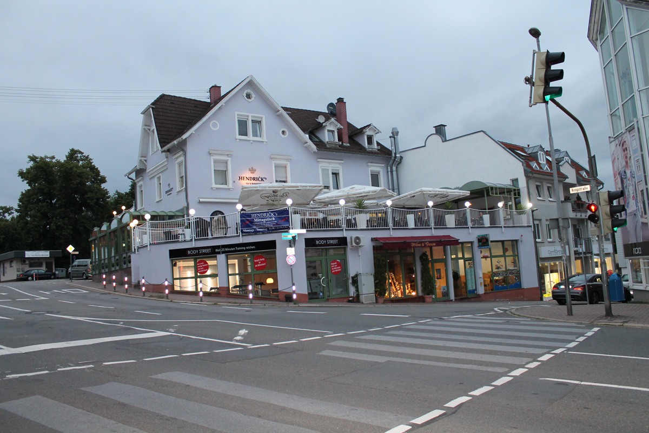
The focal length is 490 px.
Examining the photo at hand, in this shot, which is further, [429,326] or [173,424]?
[429,326]

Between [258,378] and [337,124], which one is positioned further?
[337,124]

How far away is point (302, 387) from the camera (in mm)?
7176

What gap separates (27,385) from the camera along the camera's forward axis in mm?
7488

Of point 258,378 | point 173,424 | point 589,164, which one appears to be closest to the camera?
point 173,424

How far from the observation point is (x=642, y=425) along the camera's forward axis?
5152 mm

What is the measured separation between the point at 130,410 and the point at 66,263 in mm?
62972

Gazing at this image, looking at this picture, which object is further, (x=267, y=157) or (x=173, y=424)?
(x=267, y=157)

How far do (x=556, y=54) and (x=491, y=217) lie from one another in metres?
20.8

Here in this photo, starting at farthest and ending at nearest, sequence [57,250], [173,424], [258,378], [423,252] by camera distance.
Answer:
[57,250] > [423,252] > [258,378] > [173,424]

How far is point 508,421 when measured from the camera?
5430 mm

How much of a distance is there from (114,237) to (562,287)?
2596cm

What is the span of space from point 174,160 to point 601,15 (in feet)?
75.1

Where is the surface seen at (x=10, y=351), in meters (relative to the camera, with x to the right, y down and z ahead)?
(-6.47, 2.78, 10.15)

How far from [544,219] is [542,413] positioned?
35.4 meters

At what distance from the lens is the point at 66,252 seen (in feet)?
192

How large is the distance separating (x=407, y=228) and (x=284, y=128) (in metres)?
11.0

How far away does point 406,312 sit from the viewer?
17531 millimetres

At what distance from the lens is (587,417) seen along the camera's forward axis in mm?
5500

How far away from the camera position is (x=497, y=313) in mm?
16984

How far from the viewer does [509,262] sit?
1196 inches

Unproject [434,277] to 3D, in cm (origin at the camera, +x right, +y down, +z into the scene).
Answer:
(590, 331, 2650)

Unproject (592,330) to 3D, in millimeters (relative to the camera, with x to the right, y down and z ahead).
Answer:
(6556, 2798, 12039)
